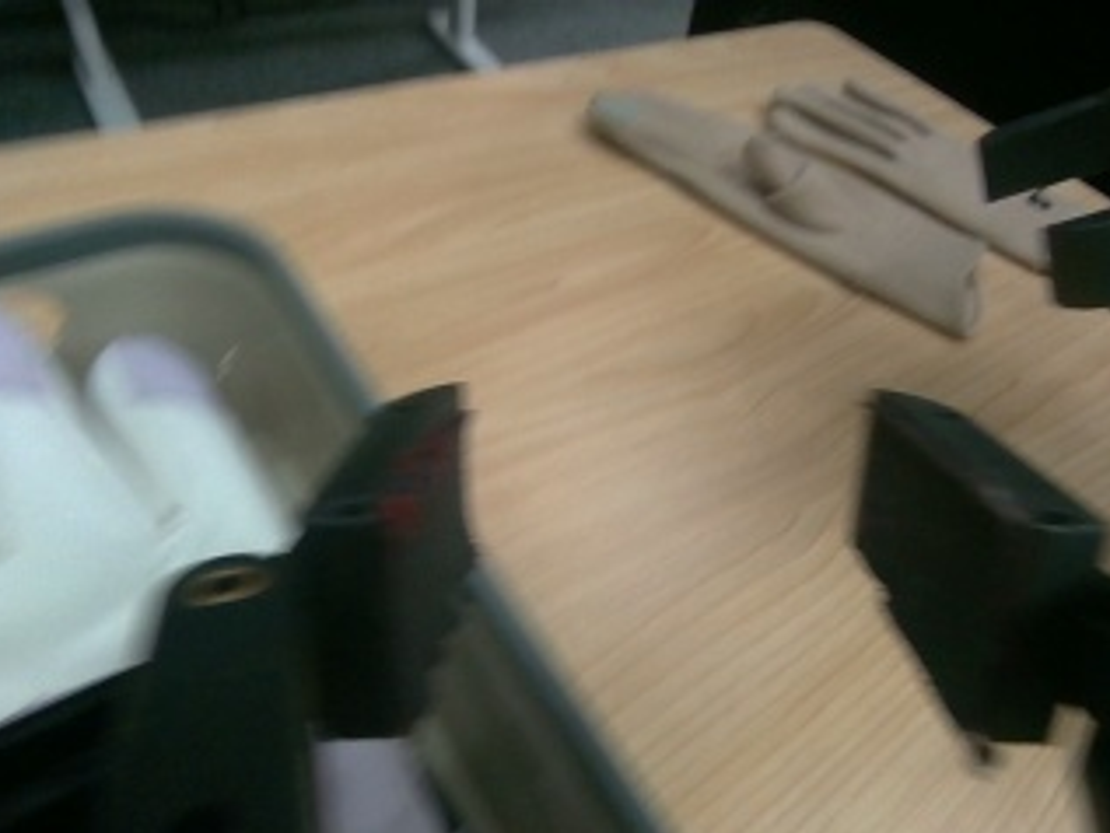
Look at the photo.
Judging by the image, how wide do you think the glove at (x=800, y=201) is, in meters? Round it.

~0.05 m

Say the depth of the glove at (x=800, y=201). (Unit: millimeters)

~400 mm

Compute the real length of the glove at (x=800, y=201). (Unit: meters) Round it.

~0.23 m

